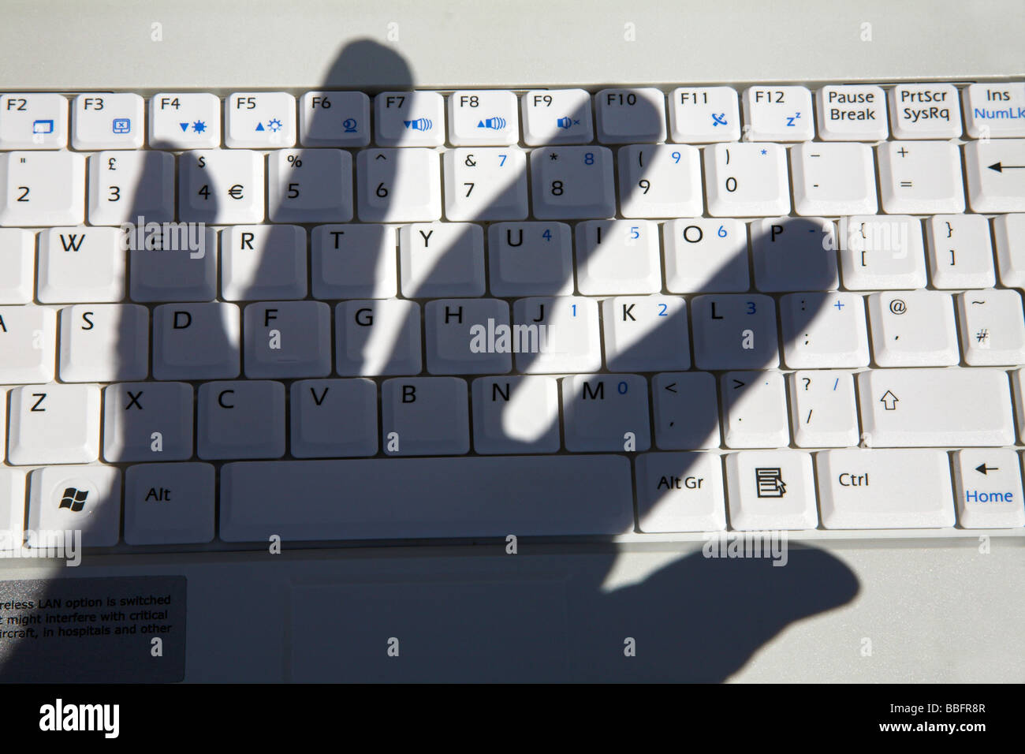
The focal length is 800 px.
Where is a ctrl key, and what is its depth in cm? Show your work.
Pixel: (885, 490)
Edge pixels: (819, 487), (952, 492)
Span in pixels = sqrt((952 - 819)^2 + (492 - 487)^2) = 133 px
Physical span: about 2.6 cm
Distance = focal length * physical span / span in pixels = 800 * 2.6 / 133 = 15.6 cm
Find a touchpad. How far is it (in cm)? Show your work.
Pixel: (429, 630)
Edge pixels: (287, 638), (566, 626)
Span in pixels = sqrt((566 - 287)^2 + (638 - 626)^2) = 279 px
Physical span: about 5.2 cm
Distance = focal length * physical span / span in pixels = 800 * 5.2 / 279 = 14.9 cm
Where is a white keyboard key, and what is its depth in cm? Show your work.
Pixel: (424, 498)
Edge pixels: (221, 501), (631, 494)
Span in pixels = sqrt((631 - 221)^2 + (501 - 494)^2) = 410 px
Physical span: about 7.7 cm
Distance = focal length * physical span / span in pixels = 800 * 7.7 / 410 = 15.0 cm
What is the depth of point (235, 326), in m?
0.155
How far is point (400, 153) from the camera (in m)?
0.162
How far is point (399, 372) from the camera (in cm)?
15.5
